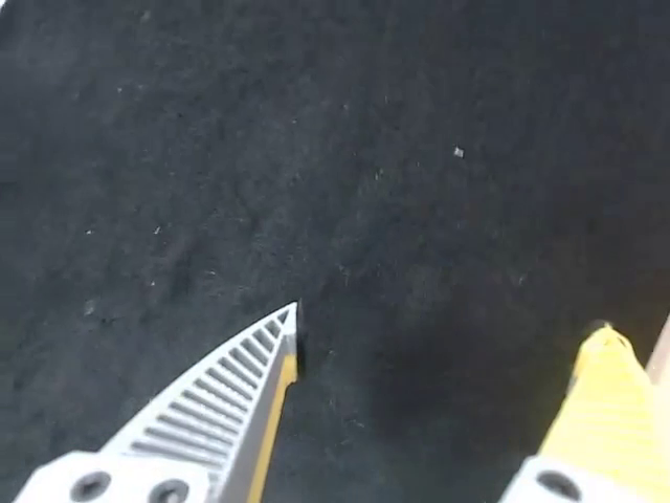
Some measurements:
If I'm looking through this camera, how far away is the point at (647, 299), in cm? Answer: 16.5
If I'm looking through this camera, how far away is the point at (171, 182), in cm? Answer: 17.3
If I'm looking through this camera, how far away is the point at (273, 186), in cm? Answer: 17.2
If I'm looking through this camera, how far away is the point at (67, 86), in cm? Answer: 17.9
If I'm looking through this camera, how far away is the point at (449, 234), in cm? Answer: 16.9
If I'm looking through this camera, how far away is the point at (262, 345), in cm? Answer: 11.6
